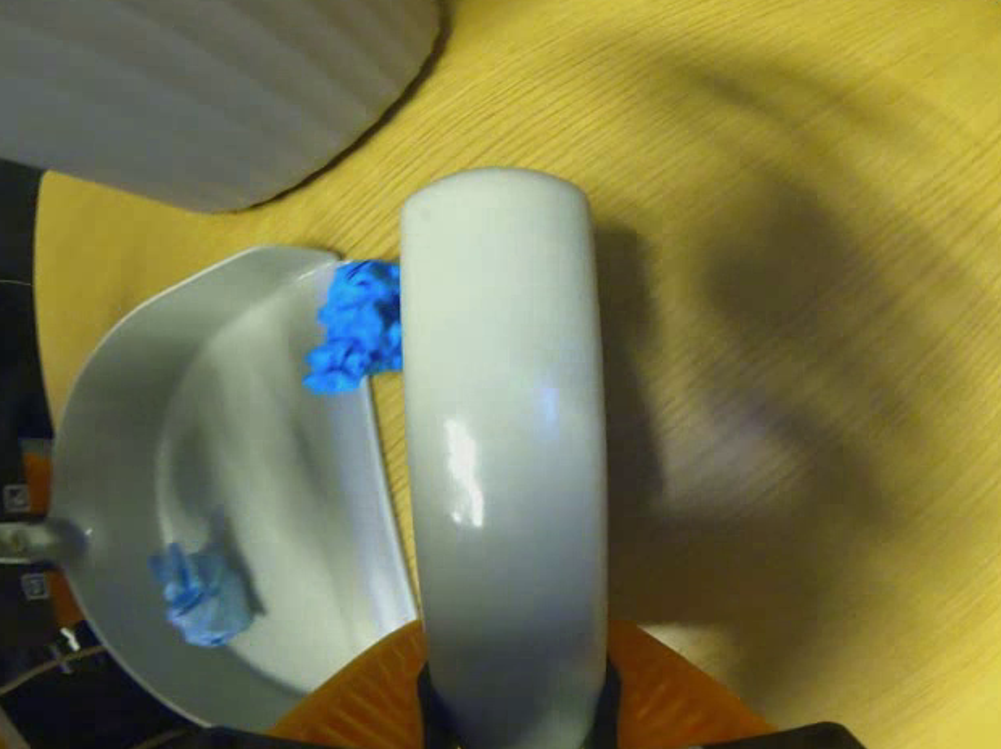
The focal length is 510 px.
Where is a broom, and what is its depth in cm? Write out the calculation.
Position in the image: (503, 466)
Edge pixels: (418, 570), (607, 561)
Apparent span = sqrt((607 - 418)^2 + (570 - 561)^2) = 189 px
Physical span ≈ 3.6 cm
Distance = focal length * physical span / apparent span = 510 * 3.6 / 189 = 9.7 cm
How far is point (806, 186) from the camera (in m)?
0.14
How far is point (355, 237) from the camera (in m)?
0.19
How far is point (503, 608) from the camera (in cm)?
8.9
